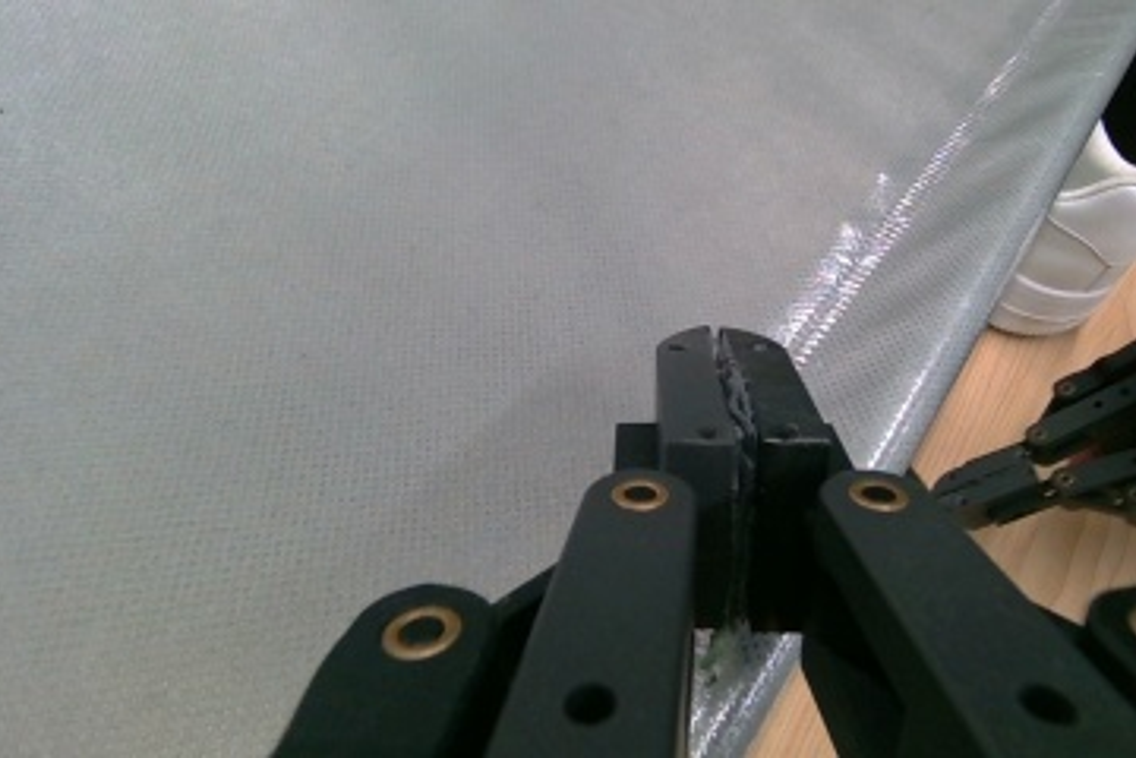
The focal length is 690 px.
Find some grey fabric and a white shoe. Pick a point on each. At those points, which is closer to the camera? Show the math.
Grey fabric: at (241, 399), depth ≈ 13.3 cm
White shoe: at (1112, 197), depth ≈ 32.0 cm
Compare the depths: 13.3 < 32.0
Closer to the camera: grey fabric
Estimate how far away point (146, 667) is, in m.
0.110
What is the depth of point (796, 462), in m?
0.080
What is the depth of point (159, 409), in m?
0.129
